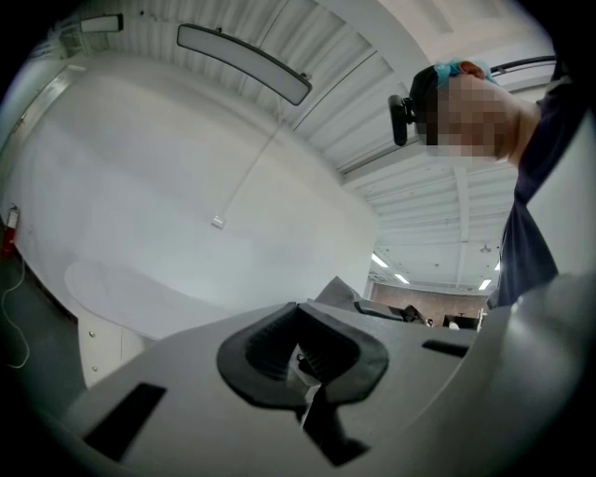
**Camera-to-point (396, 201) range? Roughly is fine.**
163 centimetres

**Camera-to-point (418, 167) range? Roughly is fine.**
107 centimetres

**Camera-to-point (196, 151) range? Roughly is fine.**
83 centimetres

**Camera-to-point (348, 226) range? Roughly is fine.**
157 centimetres

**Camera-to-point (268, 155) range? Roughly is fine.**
113 centimetres

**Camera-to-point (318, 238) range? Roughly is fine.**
133 centimetres

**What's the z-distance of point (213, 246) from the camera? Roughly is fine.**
88 centimetres

